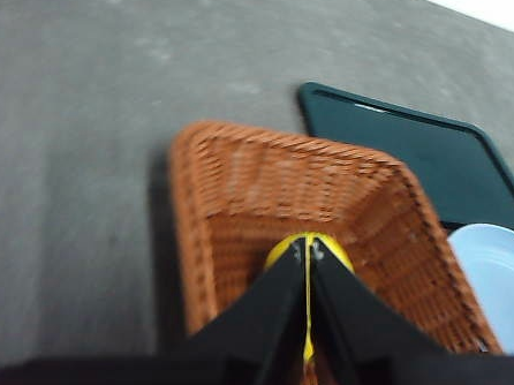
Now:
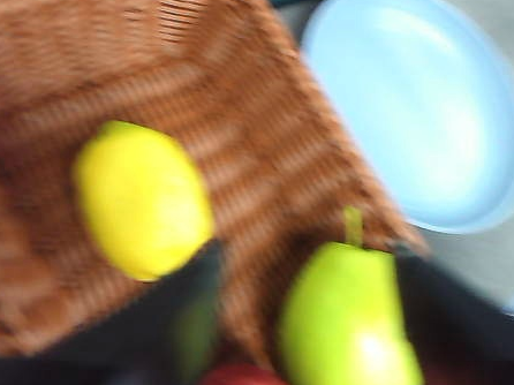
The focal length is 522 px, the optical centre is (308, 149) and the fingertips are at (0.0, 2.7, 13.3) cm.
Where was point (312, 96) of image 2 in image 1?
[453, 267]
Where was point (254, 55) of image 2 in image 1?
[406, 230]
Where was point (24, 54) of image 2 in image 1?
[255, 178]
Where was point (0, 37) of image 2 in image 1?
[249, 158]
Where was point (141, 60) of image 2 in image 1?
[319, 217]
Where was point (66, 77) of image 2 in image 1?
[270, 208]
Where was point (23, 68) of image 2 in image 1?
[249, 187]
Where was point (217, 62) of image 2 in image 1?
[372, 233]
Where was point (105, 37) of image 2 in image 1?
[306, 189]
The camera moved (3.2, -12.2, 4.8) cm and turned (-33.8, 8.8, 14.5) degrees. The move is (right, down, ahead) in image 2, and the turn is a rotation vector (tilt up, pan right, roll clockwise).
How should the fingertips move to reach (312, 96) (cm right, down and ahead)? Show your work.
Match in image 1: (453, 267)
Lens distortion: small
Without the rotation = (453, 267) rotated by (33.8, -8.8, -14.5) degrees = (359, -80)
Disparity in y = -80 − 96 = -176 px
Pixels from centre = -80 − 149 = -229 px
Depth = (focal length × move down − pixels from centre × move ahead) / disparity = (522 × (-12.2) − (-229) × 4.8) / (-176) = (-6368.4 − (-1099.2)) / (-176) = -5269.2 / (-176) = 29.9 cm
Right of the camera = (x − centre x) × depth / focal length = (312 − 308) × 29.9 / 522 = 0.2 cm
Down from the camera = (y − centre y) × depth / focal length = (96 − 149) × 29.9 / 522 = -3.0 cm
Offset = (right, down, depth) − fingertips = (0.2, -3.0, 29.9) − (0.0, 2.7, 13.3) = (0.2, -5.7, 16.6) cm
Is that point where the fingertips would close? no
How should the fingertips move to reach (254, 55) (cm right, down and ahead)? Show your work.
Match in image 1: (406, 230)
Lens distortion: small
Without the rotation = (406, 230) rotated by (33.8, -8.8, -14.5) degrees = (305, -110)
Disparity in y = -110 − 55 = -165 px
Pixels from centre = -110 − 149 = -259 px
Depth = (focal length × move down − pixels from centre × move ahead) / disparity = (522 × (-12.2) − (-259) × 4.8) / (-165) = (-6368.4 − (-1243.2)) / (-165) = -5125.2 / (-165) = 31.1 cm
Right of the camera = (x − centre x) × depth / focal length = (254 − 308) × 31.1 / 522 = -3.2 cm
Down from the camera = (y − centre y) × depth / focal length = (55 − 149) × 31.1 / 522 = -5.6 cm
Offset = (right, down, depth) − fingertips = (-3.2, -5.6, 31.1) − (0.0, 2.7, 13.3) = (-3.2, -8.3, 17.8) cm
Is that point where the fingertips would close? no
